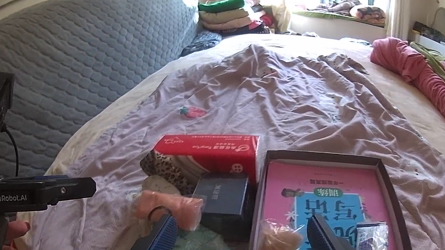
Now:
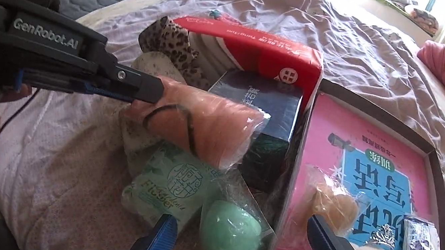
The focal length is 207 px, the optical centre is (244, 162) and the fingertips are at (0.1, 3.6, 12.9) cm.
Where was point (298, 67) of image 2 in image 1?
[241, 160]
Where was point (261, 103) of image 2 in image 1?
[224, 192]
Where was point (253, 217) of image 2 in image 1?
out of view
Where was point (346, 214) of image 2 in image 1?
[289, 242]
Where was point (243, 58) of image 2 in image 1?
[207, 165]
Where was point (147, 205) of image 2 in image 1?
out of view
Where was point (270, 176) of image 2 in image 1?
[241, 233]
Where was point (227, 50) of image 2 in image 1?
[196, 162]
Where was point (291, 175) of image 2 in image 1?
[251, 229]
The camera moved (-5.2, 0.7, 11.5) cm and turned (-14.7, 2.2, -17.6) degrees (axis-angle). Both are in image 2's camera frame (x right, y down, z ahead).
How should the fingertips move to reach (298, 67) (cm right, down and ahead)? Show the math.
Same point in image 1: (241, 160)
Lens distortion: too large to triangulate
Estimated depth ≈ 16.6 cm
Right of the camera ≈ 4.9 cm
Down from the camera ≈ -8.4 cm
Offset = (right, down, depth) − fingertips = (4.9, -8.4, 16.6) − (0.1, 3.6, 12.9) = (4.8, -12.0, 3.7) cm
Between the fingers? no
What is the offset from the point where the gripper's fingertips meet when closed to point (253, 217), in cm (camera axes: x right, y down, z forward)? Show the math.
Same point in image 1: out of view, so can't triangulate
Estimated depth ≈ 12.7 cm
Right of the camera = (x − centre x) × depth / focal length = (253 − 244) × 12.7 / 207 = 0.6 cm
Down from the camera = (y − centre y) × depth / focal length = (217 − 162) × 12.7 / 207 = 3.4 cm
Offset = (right, down, depth) − fingertips = (0.6, 3.4, 12.7) − (0.1, 3.6, 12.9) = (0.5, -0.2, -0.2) cm
Between the fingers? yes
